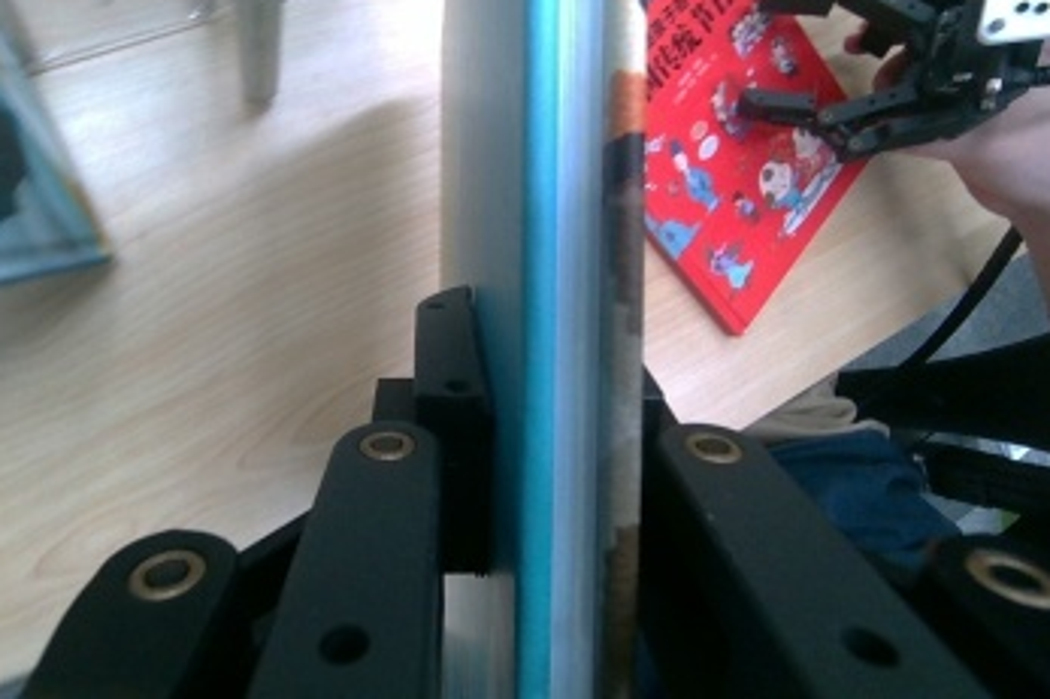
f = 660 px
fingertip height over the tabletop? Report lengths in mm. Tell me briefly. The drop is 229 mm.
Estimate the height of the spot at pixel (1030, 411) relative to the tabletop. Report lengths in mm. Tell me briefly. It's 57 mm up.
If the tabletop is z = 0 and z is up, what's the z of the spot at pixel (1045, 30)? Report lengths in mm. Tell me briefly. Its height is 142 mm.
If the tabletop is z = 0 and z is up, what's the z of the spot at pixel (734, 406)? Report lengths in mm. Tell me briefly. It's 0 mm up.
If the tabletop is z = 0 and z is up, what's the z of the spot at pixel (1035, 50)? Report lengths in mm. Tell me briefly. Its height is 133 mm.
